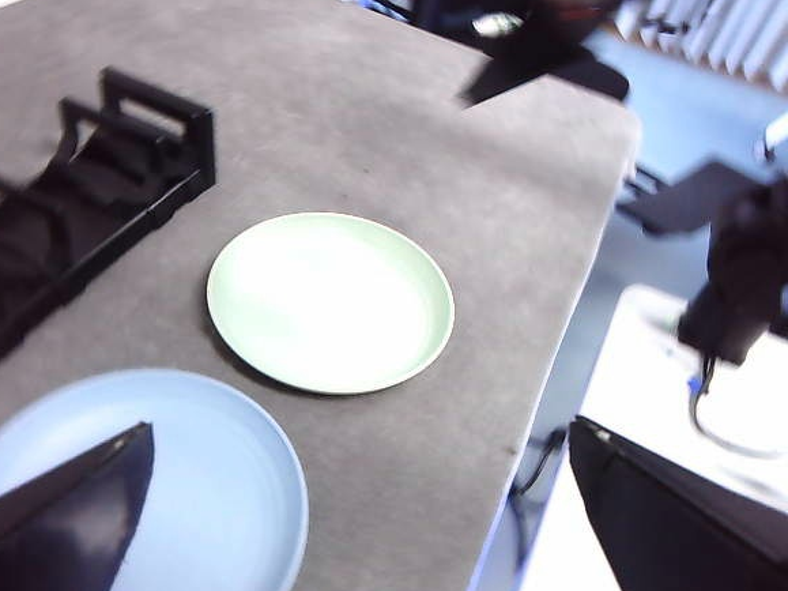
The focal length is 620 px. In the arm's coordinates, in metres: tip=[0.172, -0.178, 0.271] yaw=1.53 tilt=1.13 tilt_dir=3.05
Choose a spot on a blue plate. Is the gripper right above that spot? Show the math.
Blue plate: pixel (198, 500)
Going straight down, the gripper lands: below the picture
Error right in the picture ≈ -0.076 m
Error up in the picture ≈ 0.115 m
Picture right, in the arm's axes = (cos(yaw), sin(yaw)) = (cos(1.53), sin(1.53)) = (0.041, 0.999)
Picture up, in the arm's axes = (-sin(yaw), cos(yaw)) = (-0.999, 0.041)
Move = error right × picture right + error up × picture up = -0.076 × (0.041, 0.999) + 0.115 × (-0.999, 0.041) = (-0.118, -0.071) m
New position = tip + move = (0.172, -0.178) + (-0.118, -0.071) = (0.054, -0.249) m
Length of the move = √((-0.118)² + (-0.071)²) = 0.138 m
Lined up (within 0.02 m)? 0.138 ≥ 0.02, so no
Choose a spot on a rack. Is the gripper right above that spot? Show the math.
Rack: pixel (46, 213)
Going straight down, the gripper lands: below the picture
Error right in the picture ≈ -0.209 m
Error up in the picture ≈ 0.294 m
Picture right, in the arm's axes = (cos(yaw), sin(yaw)) = (cos(1.53), sin(1.53)) = (0.041, 0.999)
Picture up, in the arm's axes = (-sin(yaw), cos(yaw)) = (-0.999, 0.041)
Move = error right × picture right + error up × picture up = -0.209 × (0.041, 0.999) + 0.294 × (-0.999, 0.041) = (-0.302, -0.197) m
New position = tip + move = (0.172, -0.178) + (-0.302, -0.197) = (-0.130, -0.375) m
Length of the move = √((-0.302)² + (-0.197)²) = 0.361 m
Lined up (within 0.02 m)? 0.361 ≥ 0.02, so no
